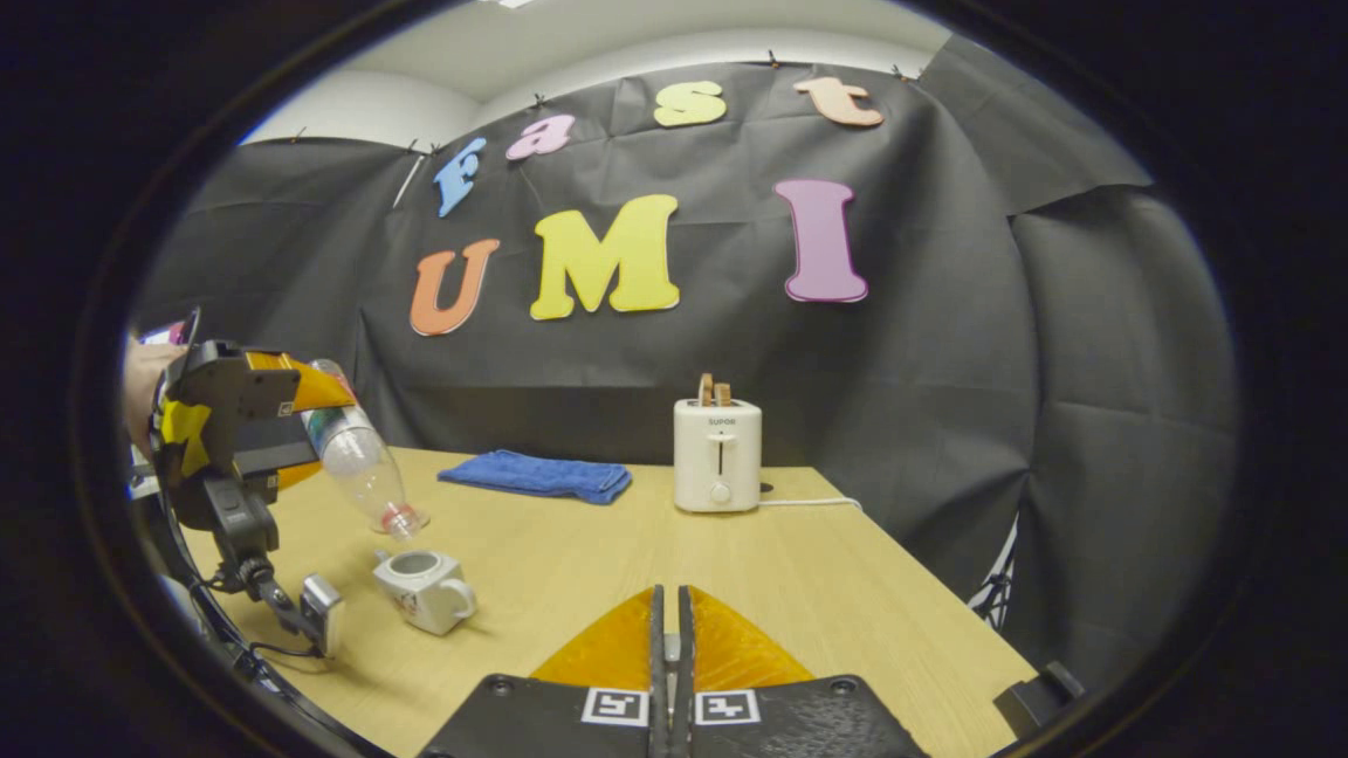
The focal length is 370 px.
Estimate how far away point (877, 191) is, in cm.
53.8
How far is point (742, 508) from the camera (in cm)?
52.6
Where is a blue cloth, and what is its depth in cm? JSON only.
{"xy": [500, 470], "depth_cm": 65.2}
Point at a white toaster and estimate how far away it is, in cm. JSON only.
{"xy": [717, 429], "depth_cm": 50.7}
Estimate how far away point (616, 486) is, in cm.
62.7
